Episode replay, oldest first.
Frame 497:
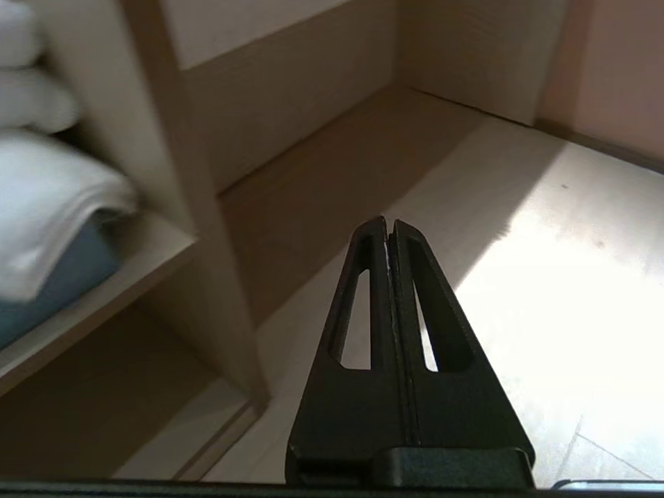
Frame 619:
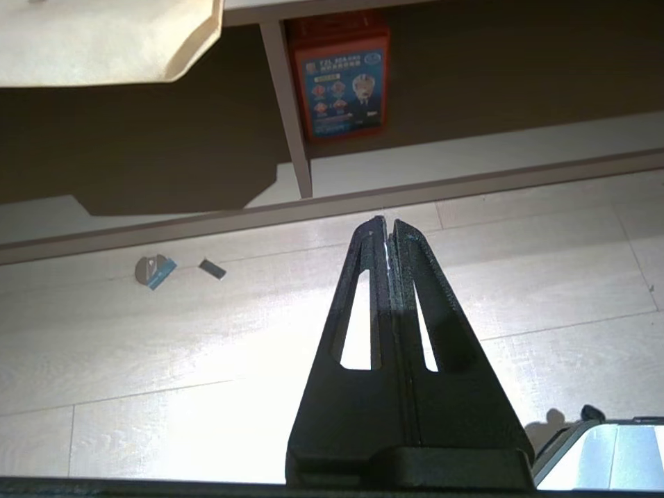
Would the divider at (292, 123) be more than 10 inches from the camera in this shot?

yes

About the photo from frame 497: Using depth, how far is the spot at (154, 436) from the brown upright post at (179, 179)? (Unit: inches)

My estimate is 18.2 inches.

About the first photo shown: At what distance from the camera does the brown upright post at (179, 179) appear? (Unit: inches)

Estimated at 17.0 inches.

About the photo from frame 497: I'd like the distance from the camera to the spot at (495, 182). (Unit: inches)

Roughly 48.1 inches.

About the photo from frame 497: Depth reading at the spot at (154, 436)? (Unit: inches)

Depth: 27.5 inches.

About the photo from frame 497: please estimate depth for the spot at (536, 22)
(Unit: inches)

Somewhere near 47.8 inches.

